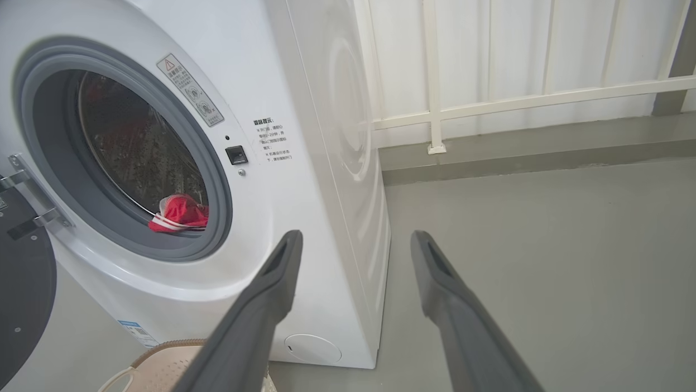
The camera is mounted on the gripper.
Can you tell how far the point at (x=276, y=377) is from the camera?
The camera sees the point at (x=276, y=377) at a depth of 53.2 centimetres.

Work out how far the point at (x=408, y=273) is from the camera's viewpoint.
Seen from the camera, the point at (x=408, y=273) lies at a depth of 68.7 centimetres.

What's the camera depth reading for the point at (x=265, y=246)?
The point at (x=265, y=246) has a depth from the camera of 37.4 centimetres.

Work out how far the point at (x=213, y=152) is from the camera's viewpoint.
The picture puts the point at (x=213, y=152) at a depth of 32.2 centimetres.

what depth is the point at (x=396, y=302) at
The point at (x=396, y=302) sits 62.6 centimetres from the camera.

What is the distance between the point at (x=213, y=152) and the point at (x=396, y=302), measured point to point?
A straight line from the point at (x=213, y=152) to the point at (x=396, y=302) would be 50.0 centimetres long.

